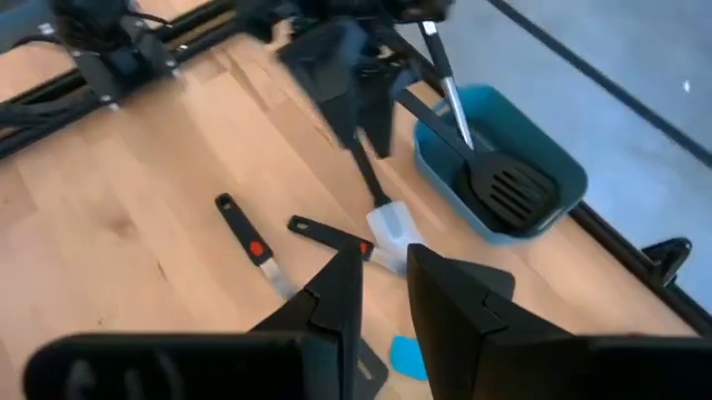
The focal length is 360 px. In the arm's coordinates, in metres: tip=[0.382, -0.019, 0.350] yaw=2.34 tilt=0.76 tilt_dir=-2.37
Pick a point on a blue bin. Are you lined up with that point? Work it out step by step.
Blue bin: at (562, 167)
Spot straight below the gripper: (364, 330)
Error right in the picture ≈ 0.253 m
Error up in the picture ≈ 0.192 m
Picture right, in the arm's axes = (cos(yaw), sin(yaw)) = (cos(2.34), sin(2.34)) = (-0.696, 0.718)
Picture up, in the arm's axes = (-sin(yaw), cos(yaw)) = (-0.718, -0.696)
Move = error right × picture right + error up × picture up = 0.253 × (-0.696, 0.718) + 0.192 × (-0.718, -0.696) = (-0.314, 0.048) m
Target = tip + move = (0.382, -0.019) + (-0.314, 0.048) = (0.068, 0.029) m
Length of the move = √((-0.314)² + 0.048²) = 0.318 m
Lined up (within 0.02 m)? 0.318 ≥ 0.02, so no
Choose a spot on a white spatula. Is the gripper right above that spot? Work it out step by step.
White spatula: at (388, 232)
Spot straight below the gripper: (364, 330)
Error right in the picture ≈ 0.033 m
Error up in the picture ≈ 0.123 m
Picture right, in the arm's axes = (cos(yaw), sin(yaw)) = (cos(2.34), sin(2.34)) = (-0.696, 0.718)
Picture up, in the arm's axes = (-sin(yaw), cos(yaw)) = (-0.718, -0.696)
Move = error right × picture right + error up × picture up = 0.033 × (-0.696, 0.718) + 0.123 × (-0.718, -0.696) = (-0.111, -0.062) m
Target = tip + move = (0.382, -0.019) + (-0.111, -0.062) = (0.271, -0.081) m
Length of the move = √((-0.111)² + (-0.062)²) = 0.127 m
Lined up (within 0.02 m)? 0.127 ≥ 0.02, so no
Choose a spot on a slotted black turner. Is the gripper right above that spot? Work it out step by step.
Slotted black turner: at (511, 190)
Spot straight below the gripper: (364, 330)
Error right in the picture ≈ 0.197 m
Error up in the picture ≈ 0.174 m
Picture right, in the arm's axes = (cos(yaw), sin(yaw)) = (cos(2.34), sin(2.34)) = (-0.696, 0.718)
Picture up, in the arm's axes = (-sin(yaw), cos(yaw)) = (-0.718, -0.696)
Move = error right × picture right + error up × picture up = 0.197 × (-0.696, 0.718) + 0.174 × (-0.718, -0.696) = (-0.262, 0.020) m
Target = tip + move = (0.382, -0.019) + (-0.262, 0.020) = (0.120, 0.001) m
Length of the move = √((-0.262)² + 0.020²) = 0.263 m
Lined up (within 0.02 m)? 0.263 ≥ 0.02, so no
